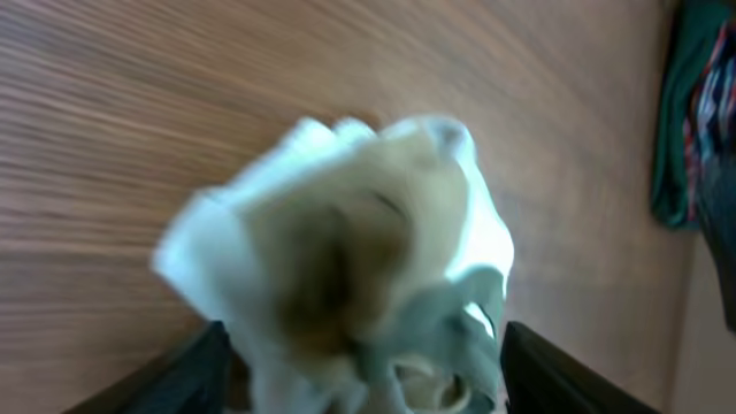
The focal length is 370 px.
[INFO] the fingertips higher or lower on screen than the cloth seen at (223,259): Lower.
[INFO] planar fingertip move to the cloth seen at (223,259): 47 mm to the left and 3 mm up.
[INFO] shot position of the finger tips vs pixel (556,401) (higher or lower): Higher.
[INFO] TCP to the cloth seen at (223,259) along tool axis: 31 mm.
